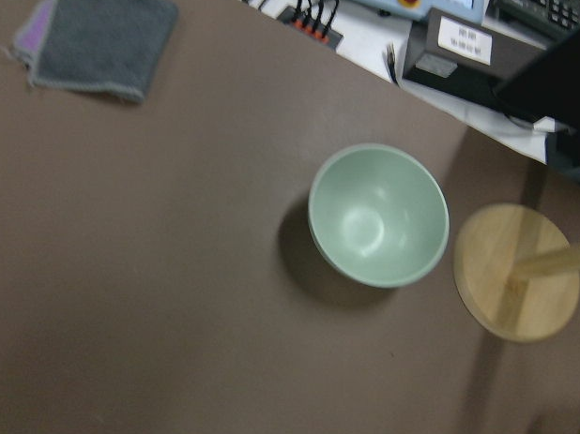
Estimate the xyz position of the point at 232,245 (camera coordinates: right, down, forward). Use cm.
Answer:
(-5.4, 2.7, 41.0)

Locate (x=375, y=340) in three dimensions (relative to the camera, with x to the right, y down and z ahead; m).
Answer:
(0.082, 0.118, 0.413)

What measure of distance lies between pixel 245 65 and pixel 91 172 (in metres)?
0.194

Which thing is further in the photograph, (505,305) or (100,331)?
(505,305)

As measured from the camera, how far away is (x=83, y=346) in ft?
1.183

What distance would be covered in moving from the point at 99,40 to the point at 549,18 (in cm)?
67.7

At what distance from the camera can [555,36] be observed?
0.693 metres

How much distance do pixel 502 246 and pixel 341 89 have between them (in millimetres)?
243

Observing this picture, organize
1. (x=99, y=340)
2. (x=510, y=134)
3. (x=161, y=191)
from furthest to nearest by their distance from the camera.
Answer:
(x=510, y=134) → (x=161, y=191) → (x=99, y=340)

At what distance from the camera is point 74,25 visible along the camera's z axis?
429mm

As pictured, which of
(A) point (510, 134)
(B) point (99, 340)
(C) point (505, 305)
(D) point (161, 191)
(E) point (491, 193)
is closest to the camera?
(B) point (99, 340)

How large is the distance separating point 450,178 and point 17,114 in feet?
1.446

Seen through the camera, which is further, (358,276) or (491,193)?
(491,193)

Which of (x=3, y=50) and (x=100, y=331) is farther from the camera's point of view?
(x=3, y=50)

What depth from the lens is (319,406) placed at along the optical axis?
0.386 meters

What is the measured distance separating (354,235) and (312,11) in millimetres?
360

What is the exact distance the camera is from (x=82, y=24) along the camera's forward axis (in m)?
0.431

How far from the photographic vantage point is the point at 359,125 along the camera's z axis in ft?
1.563

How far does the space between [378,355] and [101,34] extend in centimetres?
41.5

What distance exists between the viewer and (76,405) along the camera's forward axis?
348 millimetres

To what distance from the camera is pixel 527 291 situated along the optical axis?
0.450m

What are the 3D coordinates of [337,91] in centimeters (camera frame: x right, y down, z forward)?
(5.3, -14.0, 48.3)

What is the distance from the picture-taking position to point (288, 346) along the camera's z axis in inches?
15.54
